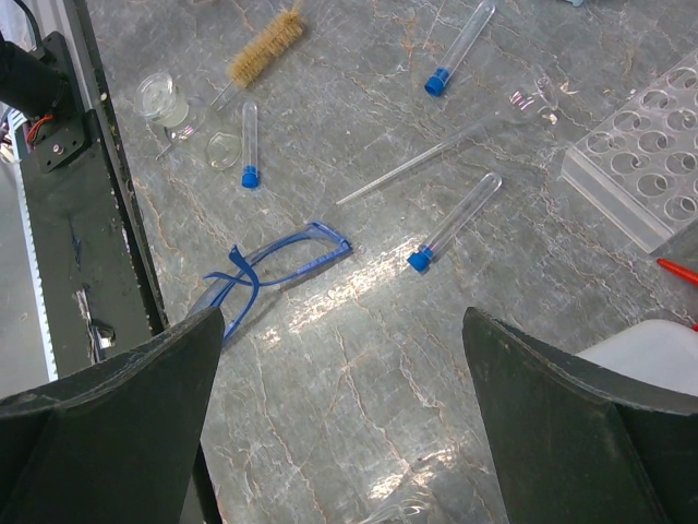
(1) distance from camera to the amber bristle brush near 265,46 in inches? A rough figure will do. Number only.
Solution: 15
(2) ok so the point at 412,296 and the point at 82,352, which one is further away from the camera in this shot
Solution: point at 82,352
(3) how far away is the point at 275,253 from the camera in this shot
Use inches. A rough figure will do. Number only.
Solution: 14
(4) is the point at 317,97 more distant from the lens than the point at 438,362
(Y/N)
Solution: Y
